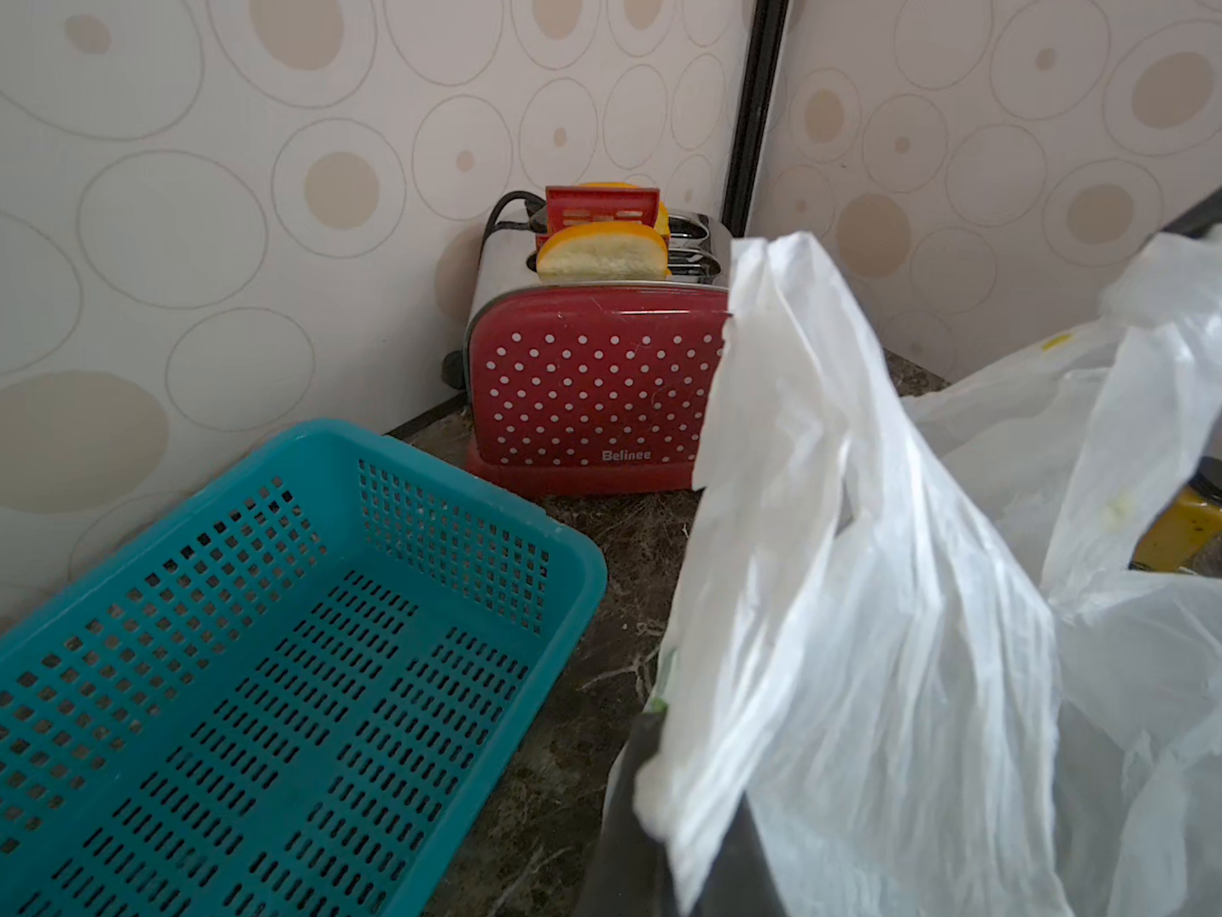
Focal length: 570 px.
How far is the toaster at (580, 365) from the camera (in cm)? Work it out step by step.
True span ≈ 25.0 cm
Opposite edges: (551, 494), (623, 186)
Span in the image = √((623 - 551)² + (494 - 186)²) = 316 px
Distance = focal length × true span / span in the image = 570 × 25.0 / 316 = 45.1 cm
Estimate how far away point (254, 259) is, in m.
0.43
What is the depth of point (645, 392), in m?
0.46
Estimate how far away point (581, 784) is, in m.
0.37
